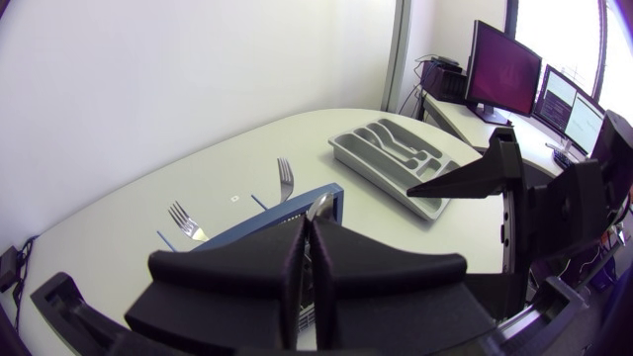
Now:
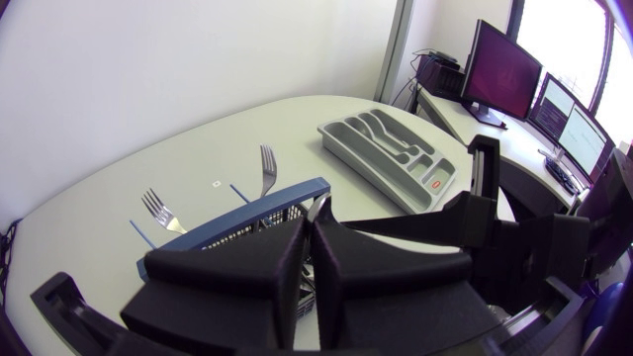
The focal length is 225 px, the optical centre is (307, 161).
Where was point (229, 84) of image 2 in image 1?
[241, 103]
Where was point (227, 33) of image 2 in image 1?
[236, 54]
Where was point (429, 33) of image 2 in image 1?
[430, 38]
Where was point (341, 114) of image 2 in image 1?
[350, 125]
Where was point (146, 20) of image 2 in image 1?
[158, 44]
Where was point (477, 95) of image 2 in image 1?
[481, 96]
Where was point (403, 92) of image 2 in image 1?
[408, 100]
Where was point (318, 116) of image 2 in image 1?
[329, 129]
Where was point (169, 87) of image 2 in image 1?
[184, 108]
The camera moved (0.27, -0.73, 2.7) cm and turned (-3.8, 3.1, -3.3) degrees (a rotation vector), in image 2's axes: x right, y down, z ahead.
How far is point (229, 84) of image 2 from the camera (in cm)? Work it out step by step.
Same point in image 1: (241, 103)
Lens distortion: too large to triangulate
Depth ≈ 66.5 cm
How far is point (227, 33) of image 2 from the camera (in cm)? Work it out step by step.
Same point in image 1: (236, 54)
Lens distortion: too large to triangulate
Depth ≈ 55.4 cm
